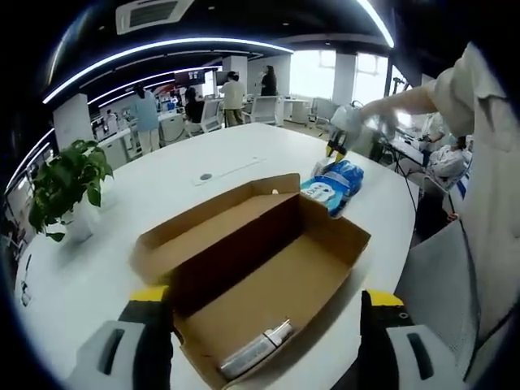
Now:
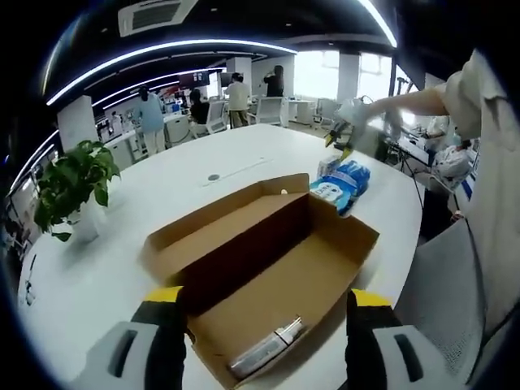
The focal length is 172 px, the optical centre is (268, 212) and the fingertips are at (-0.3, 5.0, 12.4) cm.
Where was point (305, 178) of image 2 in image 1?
[296, 178]
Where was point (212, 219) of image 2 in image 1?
[203, 219]
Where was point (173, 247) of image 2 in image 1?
[163, 247]
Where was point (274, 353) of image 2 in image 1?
[263, 355]
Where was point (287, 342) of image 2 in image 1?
[275, 344]
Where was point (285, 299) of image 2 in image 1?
[275, 300]
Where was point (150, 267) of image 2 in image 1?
[140, 267]
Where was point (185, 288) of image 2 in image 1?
[173, 287]
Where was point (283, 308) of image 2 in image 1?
[272, 309]
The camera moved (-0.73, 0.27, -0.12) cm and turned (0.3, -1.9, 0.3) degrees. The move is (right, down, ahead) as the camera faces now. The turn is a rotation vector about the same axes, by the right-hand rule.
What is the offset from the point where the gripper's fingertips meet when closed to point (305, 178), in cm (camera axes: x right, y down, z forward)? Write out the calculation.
Match in image 1: (296, 178)
Lens distortion: small
Corrected for the turn = (296, 178) rotated by (-0.3, 1.9, -0.3) degrees = (302, 179)
Disparity in x = 302 - 305 = -3 px, too small to triangulate
Depth by eye ~ 32.1 cm
Right of the camera ~ 7.3 cm
Down from the camera ~ -6.5 cm
From the fingertips = (right, down, depth) - fingertips = (7.3, -6.5, 32.1) - (-0.3, 5.0, 12.4) = (7.6, -11.5, 19.7) cm
Would closing now pinch that exact spot? no
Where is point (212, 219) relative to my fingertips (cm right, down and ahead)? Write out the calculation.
Match in image 1: (203, 219)
Lens distortion: small
Corrected for the turn = (203, 219) rotated by (-0.3, 1.9, -0.3) degrees = (209, 220)
Disparity in x = 209 - 212 = -3 px, too small to triangulate
Depth by eye ~ 36.2 cm
Right of the camera ~ -12.2 cm
Down from the camera ~ 1.6 cm
From the fingertips = (right, down, depth) - fingertips = (-12.2, 1.6, 36.2) - (-0.3, 5.0, 12.4) = (-11.9, -3.4, 23.8) cm
Would closing now pinch that exact spot? no
